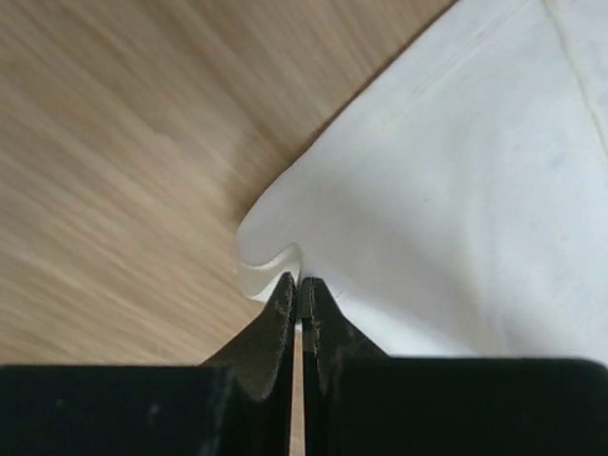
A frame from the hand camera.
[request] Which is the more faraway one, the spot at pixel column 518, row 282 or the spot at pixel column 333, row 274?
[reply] The farther one is the spot at pixel column 518, row 282.
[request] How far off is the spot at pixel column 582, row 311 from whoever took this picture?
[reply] Maybe 31.4 cm.
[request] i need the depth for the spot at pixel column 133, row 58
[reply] 15.8 cm, roughly.
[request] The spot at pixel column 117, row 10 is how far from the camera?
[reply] It's roughly 14.8 cm from the lens.
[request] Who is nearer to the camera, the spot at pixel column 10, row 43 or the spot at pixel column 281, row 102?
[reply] Should be the spot at pixel column 10, row 43.
